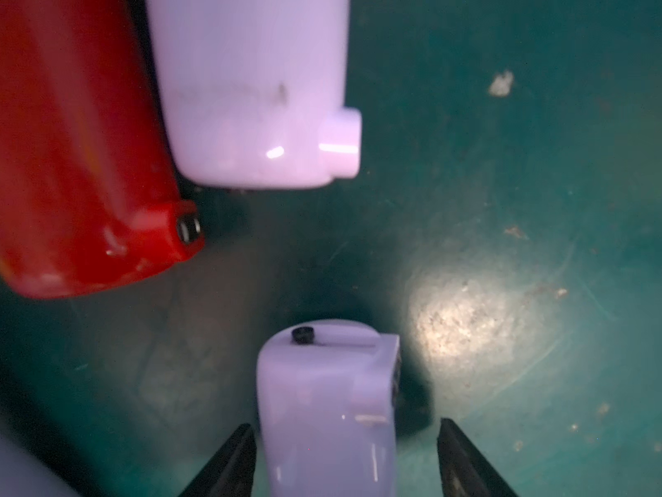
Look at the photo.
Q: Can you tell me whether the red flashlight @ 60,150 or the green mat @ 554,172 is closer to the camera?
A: the red flashlight
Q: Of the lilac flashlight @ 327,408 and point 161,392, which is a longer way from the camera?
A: point 161,392
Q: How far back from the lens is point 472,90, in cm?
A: 8 cm
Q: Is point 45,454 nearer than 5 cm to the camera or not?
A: no
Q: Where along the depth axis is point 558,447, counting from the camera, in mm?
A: 99 mm
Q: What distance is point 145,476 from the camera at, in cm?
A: 11 cm
